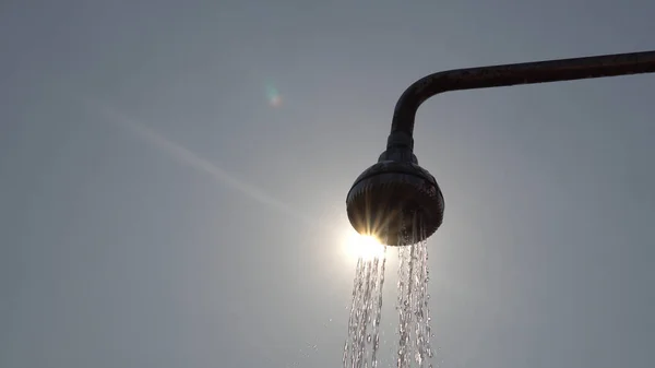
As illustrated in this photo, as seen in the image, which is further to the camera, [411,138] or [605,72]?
[411,138]

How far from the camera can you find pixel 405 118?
355 centimetres

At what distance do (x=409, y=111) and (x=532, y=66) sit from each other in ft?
2.32

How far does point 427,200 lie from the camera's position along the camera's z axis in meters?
3.34

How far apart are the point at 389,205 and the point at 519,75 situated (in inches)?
36.8

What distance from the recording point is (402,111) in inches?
139

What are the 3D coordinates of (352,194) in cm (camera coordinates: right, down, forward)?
(14, 6, 347)

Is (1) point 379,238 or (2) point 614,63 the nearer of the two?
(2) point 614,63

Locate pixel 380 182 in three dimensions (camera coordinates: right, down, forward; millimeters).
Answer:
(279, -6, 3320)

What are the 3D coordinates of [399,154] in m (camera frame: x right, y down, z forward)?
(0.40, -0.16, 3.50)

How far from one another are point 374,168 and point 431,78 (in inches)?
22.4

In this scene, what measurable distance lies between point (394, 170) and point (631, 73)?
1250 millimetres

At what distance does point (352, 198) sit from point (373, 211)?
148mm

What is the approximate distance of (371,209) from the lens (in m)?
3.40

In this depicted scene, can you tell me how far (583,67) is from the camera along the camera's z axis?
304cm

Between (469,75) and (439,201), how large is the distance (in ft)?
2.25

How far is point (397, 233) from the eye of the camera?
354cm

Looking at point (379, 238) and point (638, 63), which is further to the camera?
point (379, 238)

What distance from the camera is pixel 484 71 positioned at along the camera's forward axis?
3.21 m

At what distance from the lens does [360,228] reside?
139 inches

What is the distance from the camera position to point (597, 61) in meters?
3.04
